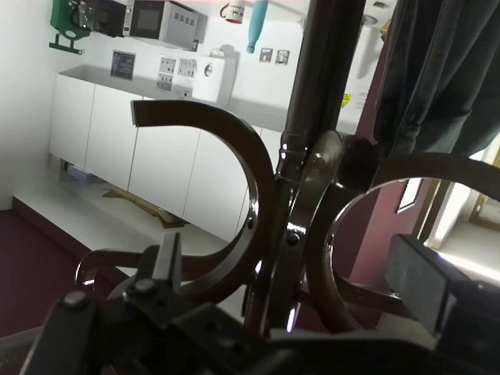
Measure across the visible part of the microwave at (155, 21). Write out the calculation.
Physical size: about 51.5 cm
Edge pixels: (124, 17), (196, 27)
Size in pixels = sqrt((196 - 124)^2 + (27 - 17)^2) = 73 px
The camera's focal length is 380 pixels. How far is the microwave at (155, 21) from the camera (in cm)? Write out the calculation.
Depth = focal length * physical size / size in pixels = 380 * 51.5 / 73 = 268.1 cm
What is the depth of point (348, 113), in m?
2.17
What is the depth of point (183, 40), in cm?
262.1
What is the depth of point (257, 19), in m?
1.96
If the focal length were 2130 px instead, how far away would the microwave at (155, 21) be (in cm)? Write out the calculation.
Depth = focal length * physical size / size in pixels = 2130 * 51.5 / 73 = 1502.7 cm
